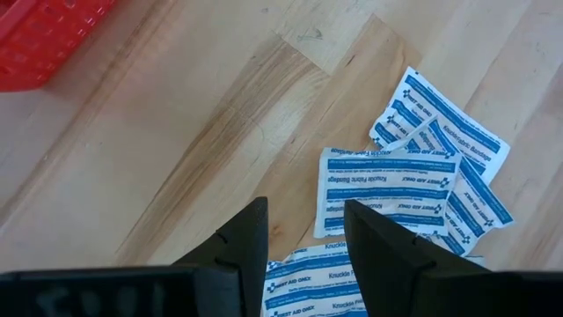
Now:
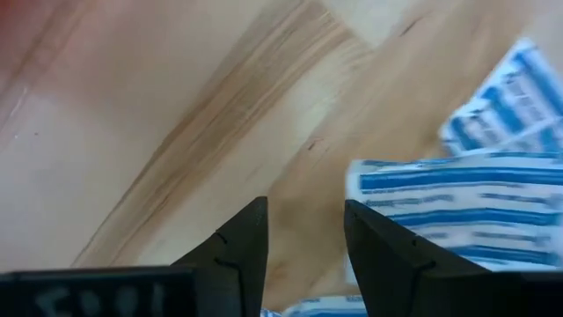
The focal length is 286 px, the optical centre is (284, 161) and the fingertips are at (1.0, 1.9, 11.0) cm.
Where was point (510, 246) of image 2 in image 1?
[420, 213]
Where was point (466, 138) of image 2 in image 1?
[387, 135]
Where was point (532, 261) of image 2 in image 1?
[433, 224]
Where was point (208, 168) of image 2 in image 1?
[224, 159]
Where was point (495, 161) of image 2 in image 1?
[411, 156]
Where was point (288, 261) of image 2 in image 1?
[282, 221]
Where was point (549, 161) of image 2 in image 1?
[443, 157]
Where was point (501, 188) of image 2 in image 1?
[415, 174]
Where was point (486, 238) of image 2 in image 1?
[406, 208]
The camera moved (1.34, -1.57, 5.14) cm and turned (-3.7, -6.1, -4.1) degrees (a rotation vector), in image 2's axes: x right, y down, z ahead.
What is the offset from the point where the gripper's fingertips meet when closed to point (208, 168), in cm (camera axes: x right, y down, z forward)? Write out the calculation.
Match in image 1: (224, 159)
Lens distortion: small
Corrected for the turn = (224, 159) rotated by (3.7, 6.1, 4.1) degrees = (256, 138)
Shift in x = 256 - 208 = 48 px
Pixels from centre = 256 - 284 = -28 px
Depth = (focal length · move right - pixels from centre · move ahead) / shift = (286 · 1.34 - (-28) · 5.14) / 48 = (383.24 - (-143.92)) / 48 = 527.16 / 48 = 11.0 cm
Right of the camera = (x - centre x) · depth / focal length = (208 - 284) · 11.0 / 286 = -2.9 cm
Down from the camera = (y - centre y) · depth / focal length = (168 - 161) · 11.0 / 286 = 0.3 cm
Offset = (right, down, depth) - fingertips = (-2.9, 0.3, 11.0) - (1.0, 1.9, 11.0) = (-3.9, -1.6, 0.0) cm
Would closing now pinch that exact spot? maybe
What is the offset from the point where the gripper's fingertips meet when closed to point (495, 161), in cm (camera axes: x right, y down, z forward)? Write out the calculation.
Match in image 1: (411, 156)
Lens distortion: small
Corrected for the turn = (411, 156) rotated by (3.7, 6.1, 4.1) degrees = (450, 147)
Shift in x = 450 - 495 = -45 px
Pixels from centre = 450 - 284 = 166 px
Depth = (focal length · move right - pixels from centre · move ahead) / shift = (286 · 1.34 - 166 · 5.14) / (-45) = (383.24 - 853.24) / (-45) = -470 / (-45) = 10.4 cm
Right of the camera = (x - centre x) · depth / focal length = (495 - 284) · 10.4 / 286 = 7.7 cm
Down from the camera = (y - centre y) · depth / focal length = (161 - 161) · 10.4 / 286 = 0.0 cm
Offset = (right, down, depth) - fingertips = (7.7, 0.0, 10.4) - (1.0, 1.9, 11.0) = (6.7, -1.9, -0.6) cm
Would closing now pinch that exact spot? no
